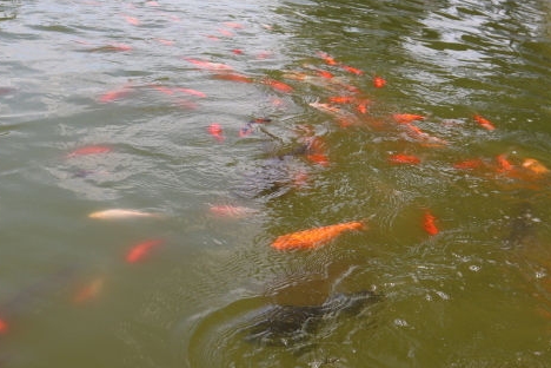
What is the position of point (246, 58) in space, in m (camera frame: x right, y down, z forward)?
(-0.35, -1.45, 8.49)

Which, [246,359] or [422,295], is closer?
[246,359]

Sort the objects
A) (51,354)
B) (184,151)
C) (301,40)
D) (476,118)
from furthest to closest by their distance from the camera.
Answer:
(301,40), (476,118), (184,151), (51,354)

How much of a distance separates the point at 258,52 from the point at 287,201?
3.93 metres

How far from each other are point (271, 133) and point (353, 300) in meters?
2.55

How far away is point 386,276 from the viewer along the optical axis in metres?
4.41

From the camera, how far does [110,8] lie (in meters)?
10.0

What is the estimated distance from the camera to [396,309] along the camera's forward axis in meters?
4.09

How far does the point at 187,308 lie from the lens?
3.97 meters

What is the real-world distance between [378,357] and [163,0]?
8.29 meters

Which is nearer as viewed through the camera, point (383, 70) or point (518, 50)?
point (383, 70)

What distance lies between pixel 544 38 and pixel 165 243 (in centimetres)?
828

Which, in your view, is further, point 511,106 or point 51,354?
point 511,106

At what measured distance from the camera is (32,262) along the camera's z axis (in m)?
4.33

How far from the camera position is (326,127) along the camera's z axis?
21.7 feet

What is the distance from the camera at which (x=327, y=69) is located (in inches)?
328

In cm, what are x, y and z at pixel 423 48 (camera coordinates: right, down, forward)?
(195, -176, 977)

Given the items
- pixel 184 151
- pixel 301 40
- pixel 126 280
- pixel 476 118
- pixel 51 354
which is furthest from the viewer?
pixel 301 40

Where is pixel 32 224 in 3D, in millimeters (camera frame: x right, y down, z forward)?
(-1662, 278, 4725)

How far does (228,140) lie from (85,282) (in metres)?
2.33

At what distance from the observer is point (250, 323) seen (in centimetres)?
384

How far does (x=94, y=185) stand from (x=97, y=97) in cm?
182

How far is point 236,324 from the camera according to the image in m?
3.83
